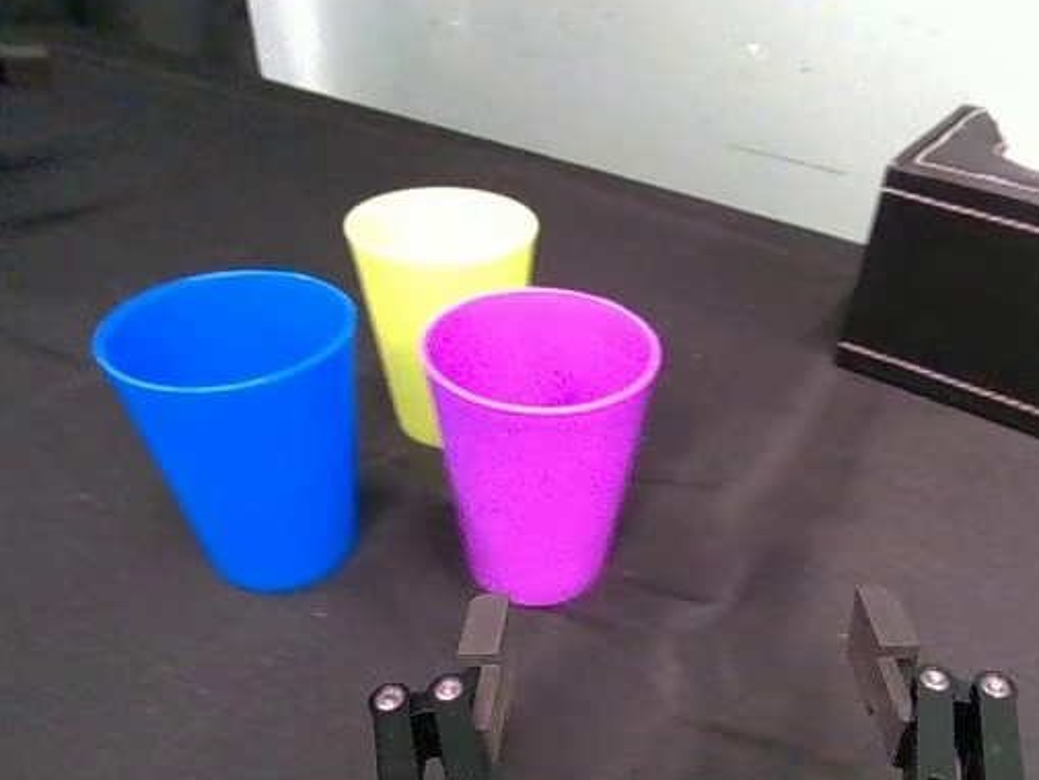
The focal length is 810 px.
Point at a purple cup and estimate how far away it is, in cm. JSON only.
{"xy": [538, 373], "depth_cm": 25.5}
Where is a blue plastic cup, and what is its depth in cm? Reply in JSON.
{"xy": [227, 365], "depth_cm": 24.9}
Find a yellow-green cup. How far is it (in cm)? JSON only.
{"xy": [447, 262], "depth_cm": 25.1}
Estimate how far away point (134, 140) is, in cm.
54.0
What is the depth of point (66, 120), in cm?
56.2
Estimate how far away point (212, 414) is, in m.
0.19
